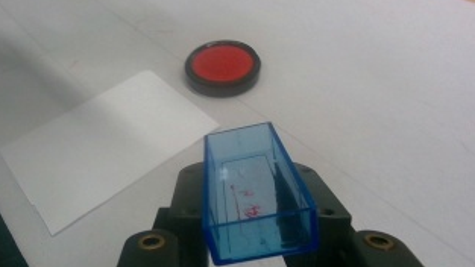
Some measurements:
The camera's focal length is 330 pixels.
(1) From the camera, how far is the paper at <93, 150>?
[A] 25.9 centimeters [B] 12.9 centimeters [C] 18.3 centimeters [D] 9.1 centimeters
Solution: A
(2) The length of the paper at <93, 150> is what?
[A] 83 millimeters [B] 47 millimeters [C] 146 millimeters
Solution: C
